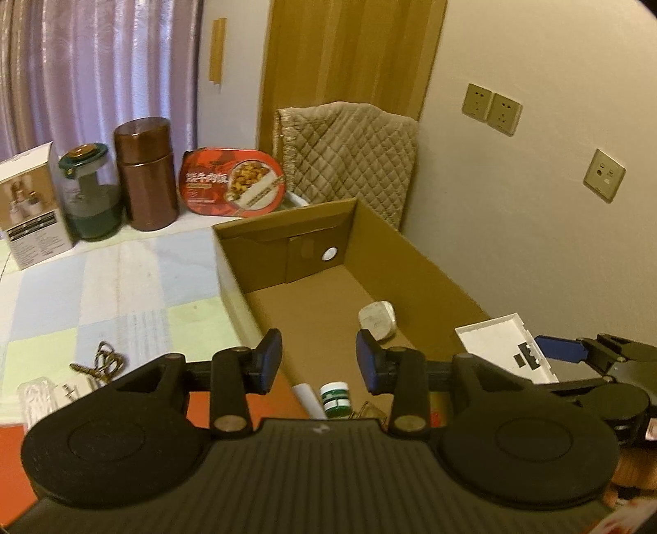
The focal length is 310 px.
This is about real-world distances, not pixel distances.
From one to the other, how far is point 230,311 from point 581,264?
2.384ft

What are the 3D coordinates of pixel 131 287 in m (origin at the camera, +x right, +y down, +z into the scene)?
(-0.288, 0.039, 0.404)

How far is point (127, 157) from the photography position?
417mm

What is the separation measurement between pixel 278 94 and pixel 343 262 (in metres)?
0.381

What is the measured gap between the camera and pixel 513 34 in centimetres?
47.8

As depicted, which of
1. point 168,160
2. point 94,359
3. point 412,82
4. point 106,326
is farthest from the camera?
point 412,82

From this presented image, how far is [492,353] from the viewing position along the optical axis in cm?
20.8

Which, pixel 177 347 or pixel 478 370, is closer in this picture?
pixel 478 370

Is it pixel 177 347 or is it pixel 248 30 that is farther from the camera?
pixel 248 30

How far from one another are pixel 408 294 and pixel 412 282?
20 mm

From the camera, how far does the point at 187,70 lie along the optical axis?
1.033m

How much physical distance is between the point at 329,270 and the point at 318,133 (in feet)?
1.072

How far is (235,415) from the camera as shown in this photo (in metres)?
0.064

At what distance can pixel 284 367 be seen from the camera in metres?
0.355

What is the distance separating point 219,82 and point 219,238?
2.300 ft

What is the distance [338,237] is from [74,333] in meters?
0.421

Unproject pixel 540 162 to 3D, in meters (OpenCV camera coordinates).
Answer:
(0.510, -0.231, 0.555)

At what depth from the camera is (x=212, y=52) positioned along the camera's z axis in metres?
0.744

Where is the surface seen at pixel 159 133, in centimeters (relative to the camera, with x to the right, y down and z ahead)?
(-26.6, -21.2, 42.6)

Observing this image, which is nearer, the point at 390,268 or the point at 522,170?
the point at 390,268

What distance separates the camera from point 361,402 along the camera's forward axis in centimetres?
33.3

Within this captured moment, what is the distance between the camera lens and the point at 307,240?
1.392 ft

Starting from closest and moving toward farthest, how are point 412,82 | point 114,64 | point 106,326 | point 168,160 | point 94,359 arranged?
point 94,359 → point 106,326 → point 168,160 → point 412,82 → point 114,64
